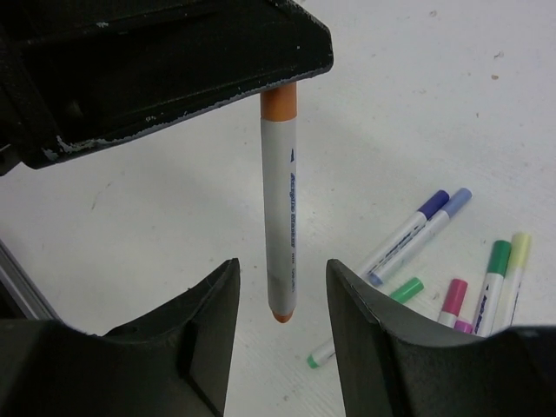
farther of the spot at pixel 47,139 and the spot at pixel 370,63:
spot at pixel 370,63
further back: the spot at pixel 373,15 or the spot at pixel 254,364:
spot at pixel 373,15
the spot at pixel 373,15 distance from the spot at pixel 370,63 (cm):
7.2
the spot at pixel 180,185 distance to camera (cm):
39.9
depth of the spot at pixel 113,291 (cm):
37.9
distance camera to the spot at pixel 92,236 (cm):
40.9
d(the spot at pixel 254,364, the spot at pixel 113,291) (cm):
18.3
